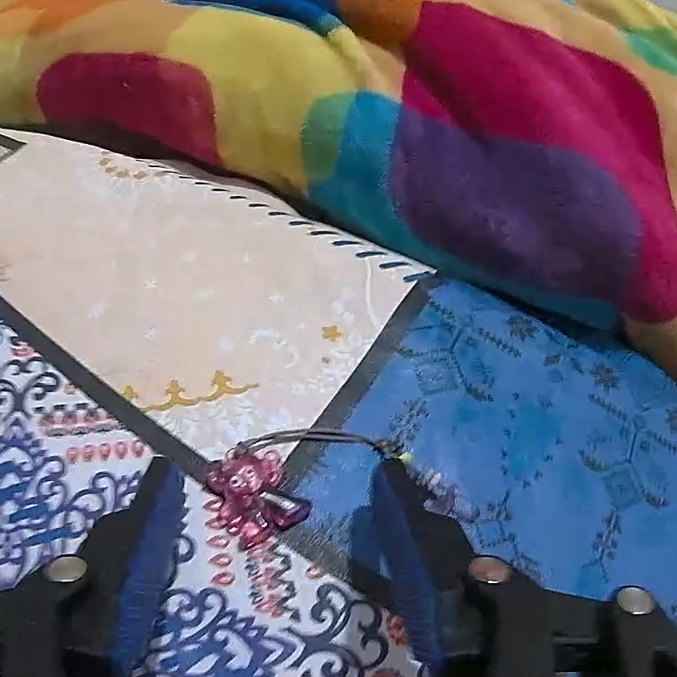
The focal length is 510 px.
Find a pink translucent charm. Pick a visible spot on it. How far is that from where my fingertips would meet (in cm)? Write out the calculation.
Where the fingertips would meet: pixel (274, 488), depth ≈ 12.9 cm
Pink translucent charm: pixel (251, 511), depth ≈ 13.1 cm
Ahead = object depth - fingertip depth = 13.1 - 12.9 = 0.2 cm
Right of the fingertips ≈ -0.6 cm
Down from the fingertips ≈ 0.7 cm
Total distance = √(ahead² + right² + down²) = √(0.2² + (-0.6)² + 0.7²) = 0.9 cm
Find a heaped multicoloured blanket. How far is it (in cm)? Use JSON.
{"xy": [595, 158], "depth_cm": 17.7}
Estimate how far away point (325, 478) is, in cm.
13.6
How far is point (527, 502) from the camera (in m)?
0.129
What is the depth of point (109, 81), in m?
0.263
